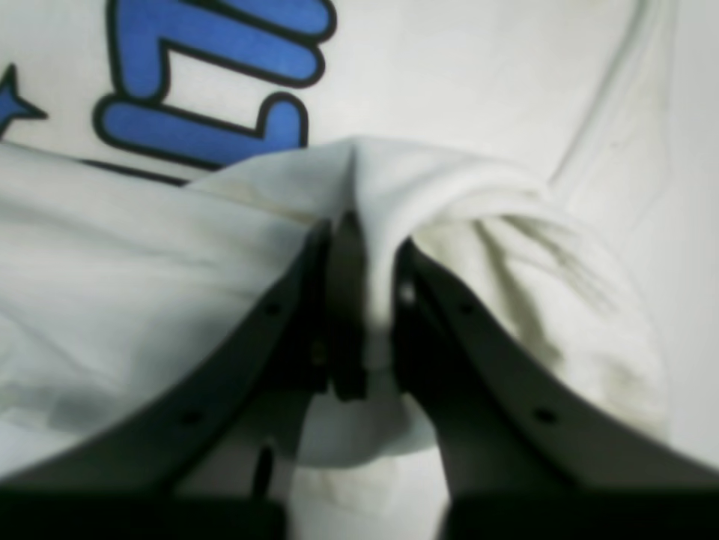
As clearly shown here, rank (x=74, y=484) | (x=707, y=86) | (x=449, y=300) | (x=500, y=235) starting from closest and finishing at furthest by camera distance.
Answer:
1. (x=74, y=484)
2. (x=449, y=300)
3. (x=500, y=235)
4. (x=707, y=86)

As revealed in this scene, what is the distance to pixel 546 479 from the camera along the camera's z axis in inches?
1.99

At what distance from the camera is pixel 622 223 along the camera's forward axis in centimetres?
18.1

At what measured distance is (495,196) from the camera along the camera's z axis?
125 mm

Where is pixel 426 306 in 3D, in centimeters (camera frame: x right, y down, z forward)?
(1.5, 0.8, 8.8)

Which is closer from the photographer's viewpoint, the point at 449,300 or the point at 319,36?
the point at 449,300

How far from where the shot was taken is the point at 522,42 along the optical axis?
6.52 inches

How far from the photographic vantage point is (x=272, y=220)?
13.2cm

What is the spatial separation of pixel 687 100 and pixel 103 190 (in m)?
0.237

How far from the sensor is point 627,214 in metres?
0.181

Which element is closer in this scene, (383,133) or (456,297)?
(456,297)

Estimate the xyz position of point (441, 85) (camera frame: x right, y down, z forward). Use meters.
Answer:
(0.033, -0.073, 0.163)

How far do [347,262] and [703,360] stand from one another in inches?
8.14

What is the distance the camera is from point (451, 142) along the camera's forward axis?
0.543ft

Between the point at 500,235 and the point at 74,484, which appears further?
the point at 500,235

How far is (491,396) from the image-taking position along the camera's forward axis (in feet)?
0.202

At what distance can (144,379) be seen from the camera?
0.129 meters

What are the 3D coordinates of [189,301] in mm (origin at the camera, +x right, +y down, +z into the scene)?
(-54, 10, 132)

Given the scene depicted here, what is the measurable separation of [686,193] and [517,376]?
0.180 metres

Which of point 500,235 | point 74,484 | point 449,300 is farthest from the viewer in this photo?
point 500,235

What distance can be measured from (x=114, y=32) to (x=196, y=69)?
0.095ft

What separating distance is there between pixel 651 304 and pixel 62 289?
0.775 ft

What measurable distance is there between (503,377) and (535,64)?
6.03 inches
